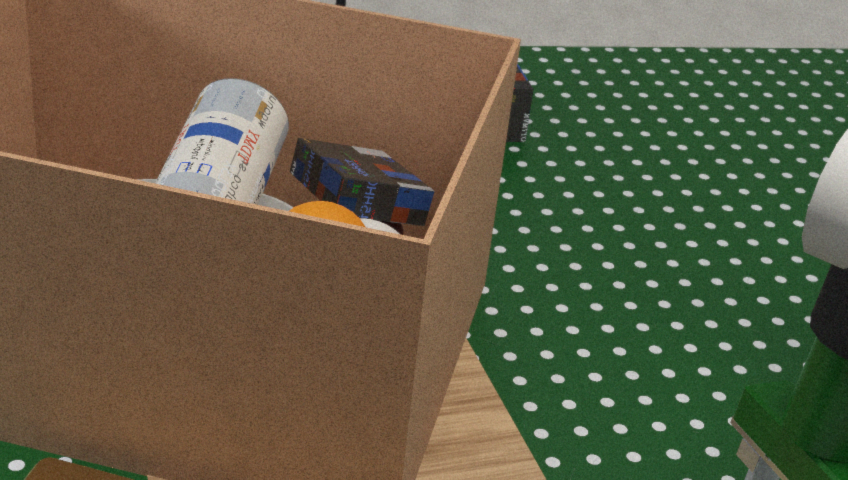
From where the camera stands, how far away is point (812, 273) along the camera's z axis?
1.13 m

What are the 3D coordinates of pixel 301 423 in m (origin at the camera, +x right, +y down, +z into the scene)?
(-0.075, 0.112, 0.783)

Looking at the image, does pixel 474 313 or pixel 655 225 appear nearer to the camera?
pixel 474 313

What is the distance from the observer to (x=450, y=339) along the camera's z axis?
35.16 inches

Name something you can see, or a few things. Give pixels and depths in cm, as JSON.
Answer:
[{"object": "box", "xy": [361, 181], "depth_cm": 88.7}]

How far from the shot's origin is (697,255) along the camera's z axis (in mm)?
1134

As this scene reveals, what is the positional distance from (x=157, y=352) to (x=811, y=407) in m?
0.38

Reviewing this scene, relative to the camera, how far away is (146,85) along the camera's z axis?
3.398ft

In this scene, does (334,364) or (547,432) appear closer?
(334,364)

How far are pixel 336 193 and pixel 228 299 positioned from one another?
0.17 m

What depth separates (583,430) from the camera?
0.92 meters

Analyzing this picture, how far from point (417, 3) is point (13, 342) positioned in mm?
2969

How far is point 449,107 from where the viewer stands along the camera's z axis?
0.98m

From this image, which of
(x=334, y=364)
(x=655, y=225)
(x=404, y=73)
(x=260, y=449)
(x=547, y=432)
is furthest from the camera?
(x=655, y=225)

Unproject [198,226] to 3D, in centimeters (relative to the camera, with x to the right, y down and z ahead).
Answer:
(-12.7, -0.8, 72.5)

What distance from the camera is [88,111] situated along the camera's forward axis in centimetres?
106.1

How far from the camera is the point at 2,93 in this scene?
101.6 centimetres

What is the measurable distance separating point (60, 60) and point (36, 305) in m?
0.32
